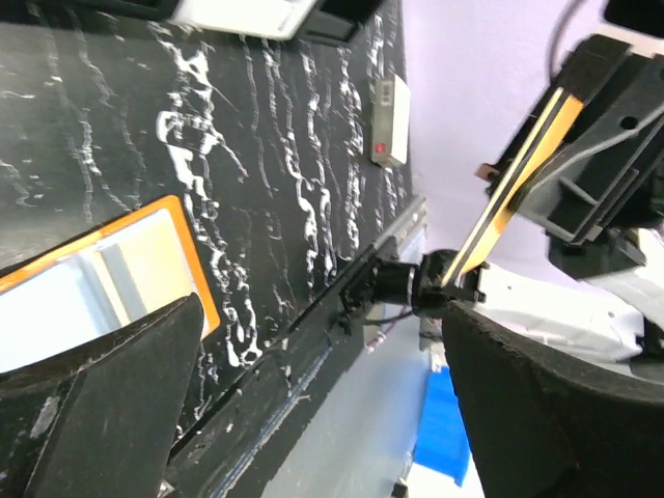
Along the viewing direction, how far away is the spot at [264, 239], in inches? Reply in plain English.
The depth at the spot at [264, 239] is 14.2 inches.

Which lies at a shorter distance from the camera: the spot at [566, 393] or the spot at [244, 348]? Reply in plain English.
Comparing the spot at [566, 393] and the spot at [244, 348], the smaller distance from the camera belongs to the spot at [566, 393].

How far does the spot at [294, 416] lie from the point of view of this shot, in inches? Reply in plain English.
The picture puts the spot at [294, 416] at a depth of 16.7 inches.

Which is nearer to us in this shot, the spot at [566, 142] or the spot at [25, 448]? Reply in plain English.
The spot at [566, 142] and the spot at [25, 448] differ in depth, and the closer of them is the spot at [25, 448].

Tell me the distance from the viewpoint to the spot at [320, 168]. [inches] Reply in plain English.
The depth of the spot at [320, 168] is 17.4 inches.

